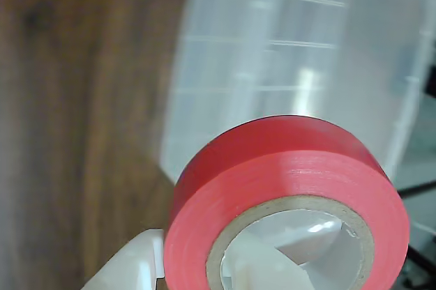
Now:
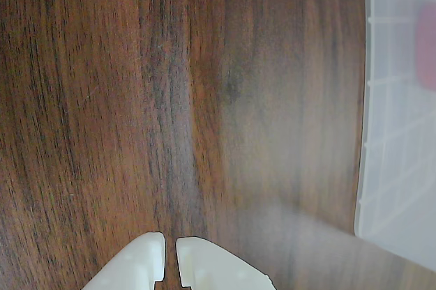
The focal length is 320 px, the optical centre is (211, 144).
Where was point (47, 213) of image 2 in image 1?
out of view
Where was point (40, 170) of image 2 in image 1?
out of view
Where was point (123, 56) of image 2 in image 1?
out of view
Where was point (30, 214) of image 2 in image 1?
out of view
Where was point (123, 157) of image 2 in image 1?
out of view
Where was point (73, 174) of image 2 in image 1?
out of view
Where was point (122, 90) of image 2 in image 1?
out of view
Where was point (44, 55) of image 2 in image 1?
out of view
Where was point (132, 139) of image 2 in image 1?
out of view
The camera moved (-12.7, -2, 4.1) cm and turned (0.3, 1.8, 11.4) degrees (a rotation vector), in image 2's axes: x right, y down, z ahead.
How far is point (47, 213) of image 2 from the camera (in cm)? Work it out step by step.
Match in image 1: out of view, so can't triangulate
Estimated depth: about 9.5 cm
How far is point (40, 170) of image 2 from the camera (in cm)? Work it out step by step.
Match in image 1: out of view, so can't triangulate
Estimated depth: about 9.0 cm
